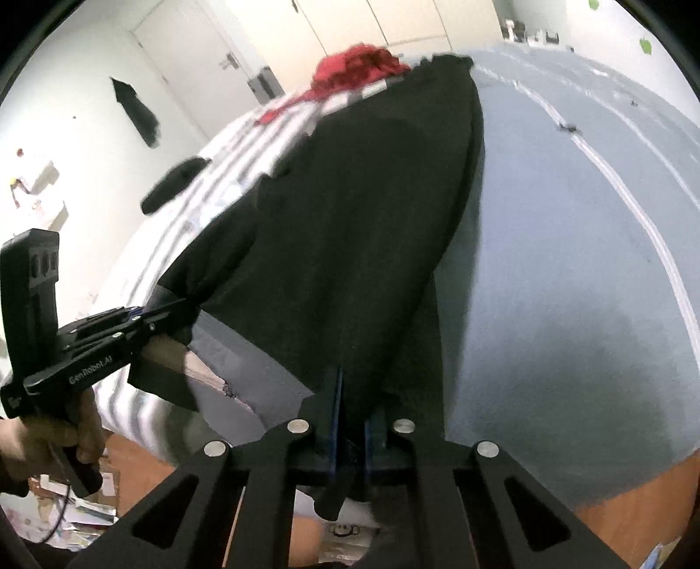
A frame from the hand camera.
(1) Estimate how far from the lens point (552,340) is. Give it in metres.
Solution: 0.127 m
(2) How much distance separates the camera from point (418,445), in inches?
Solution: 2.7 in
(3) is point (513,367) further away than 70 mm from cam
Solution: Yes
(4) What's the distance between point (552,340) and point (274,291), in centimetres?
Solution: 19.5 cm
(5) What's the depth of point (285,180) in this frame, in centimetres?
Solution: 27.9 cm
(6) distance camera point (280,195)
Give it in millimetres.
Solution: 262 mm
